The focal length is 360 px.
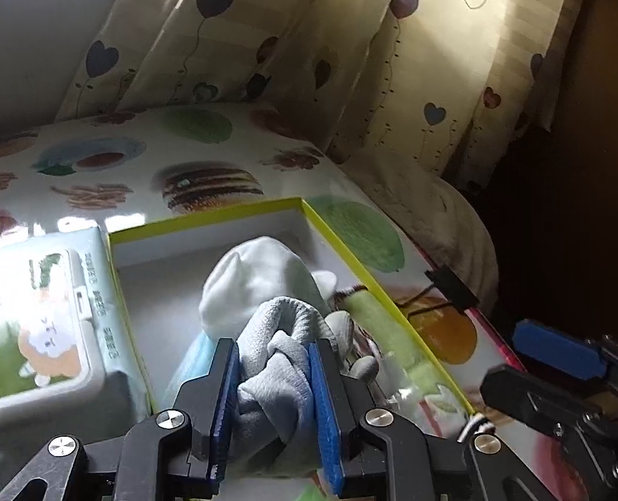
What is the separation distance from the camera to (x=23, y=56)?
12.11 inches

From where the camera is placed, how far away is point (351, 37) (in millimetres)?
480

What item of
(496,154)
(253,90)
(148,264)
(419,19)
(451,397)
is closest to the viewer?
(451,397)

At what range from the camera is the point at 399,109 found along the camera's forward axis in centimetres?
68.9

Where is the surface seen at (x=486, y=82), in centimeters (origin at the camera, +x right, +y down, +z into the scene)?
(39.3, -36.0, 64.8)

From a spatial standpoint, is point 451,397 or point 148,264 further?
point 148,264

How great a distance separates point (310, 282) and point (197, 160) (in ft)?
0.742

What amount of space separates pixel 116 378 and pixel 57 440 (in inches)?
2.37

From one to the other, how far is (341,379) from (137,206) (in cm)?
25.5

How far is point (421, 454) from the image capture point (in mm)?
66

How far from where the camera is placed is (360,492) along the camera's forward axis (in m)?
0.065

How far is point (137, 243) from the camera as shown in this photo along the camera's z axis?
222 mm

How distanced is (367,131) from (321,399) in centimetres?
73.2

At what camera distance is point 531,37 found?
1.860ft

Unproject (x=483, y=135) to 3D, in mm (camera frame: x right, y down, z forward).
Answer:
(427, -277, 765)

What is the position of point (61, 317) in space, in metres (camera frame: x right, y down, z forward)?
(-0.105, 0.029, 0.125)

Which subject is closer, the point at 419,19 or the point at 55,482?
the point at 55,482

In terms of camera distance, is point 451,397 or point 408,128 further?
point 408,128

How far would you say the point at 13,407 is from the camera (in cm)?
8.9

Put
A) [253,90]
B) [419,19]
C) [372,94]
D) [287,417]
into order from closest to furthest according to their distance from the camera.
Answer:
[287,417]
[253,90]
[419,19]
[372,94]

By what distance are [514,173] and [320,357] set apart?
91.5 cm

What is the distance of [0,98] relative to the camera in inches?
12.60

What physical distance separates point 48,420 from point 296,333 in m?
0.102
